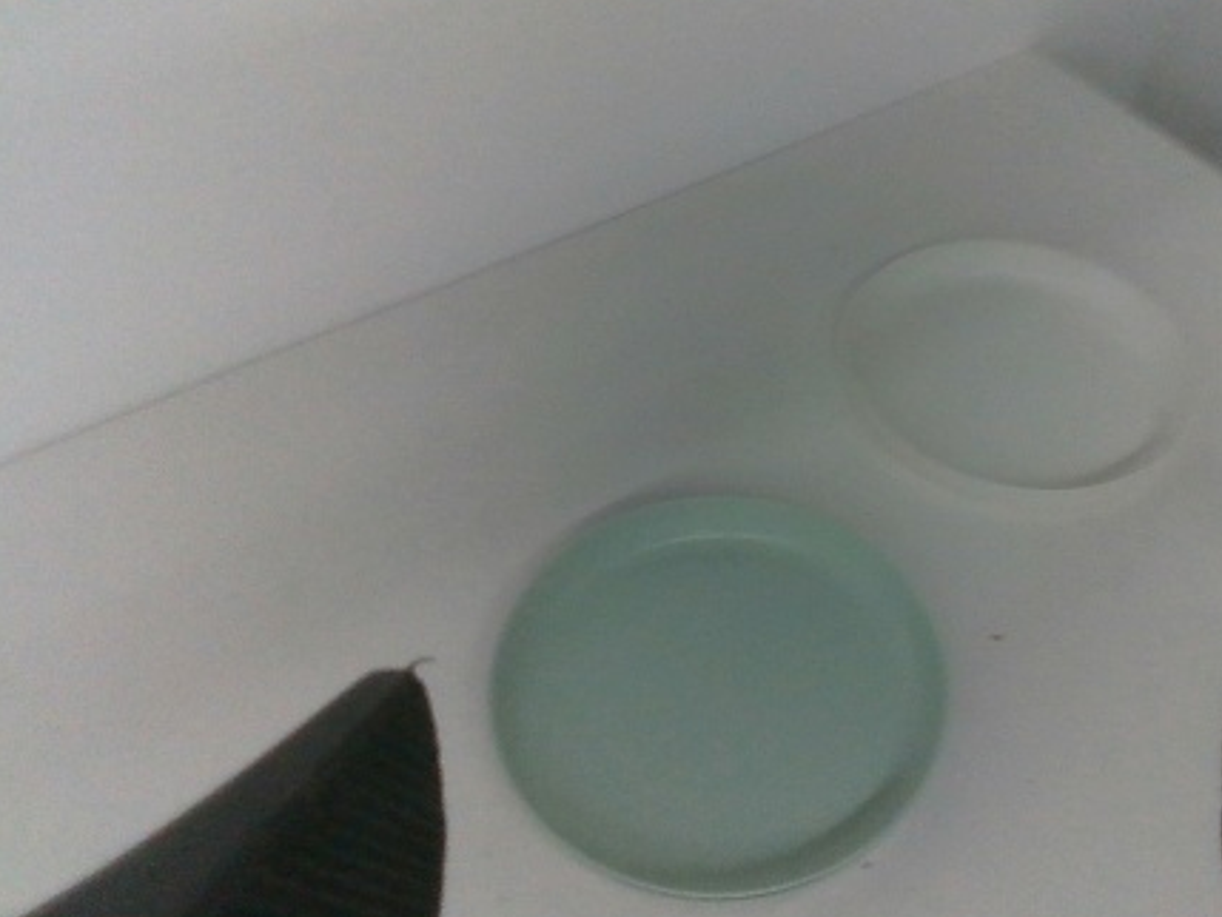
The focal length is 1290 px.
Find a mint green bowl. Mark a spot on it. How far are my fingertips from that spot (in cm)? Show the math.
Where the fingertips would meet: pixel (843, 740), depth ≈ 11.9 cm
Mint green bowl: pixel (722, 687), depth ≈ 54.6 cm
Forward = object depth − fingertip depth = 54.6 − 11.9 = 42.7 cm
Right of the fingertips ≈ -3.8 cm
Down from the fingertips ≈ 8.0 cm
Straight-line distance = √(forward² + right² + down²) = √(42.7² + (-3.8)² + 8.0²) = 43.6 cm
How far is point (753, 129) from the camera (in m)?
0.79
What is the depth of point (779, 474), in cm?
62.9
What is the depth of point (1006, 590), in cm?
59.2
